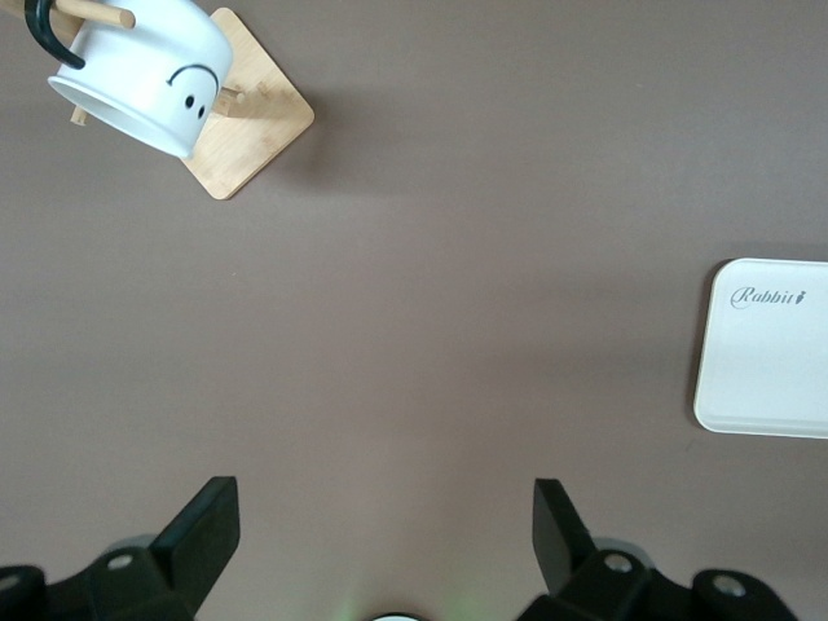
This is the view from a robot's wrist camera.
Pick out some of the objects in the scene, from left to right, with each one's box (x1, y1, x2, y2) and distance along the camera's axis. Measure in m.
1. wooden mug rack: [0, 0, 314, 199], 0.587 m
2. white mug: [26, 0, 233, 158], 0.321 m
3. white rectangular tray: [695, 259, 828, 437], 0.620 m

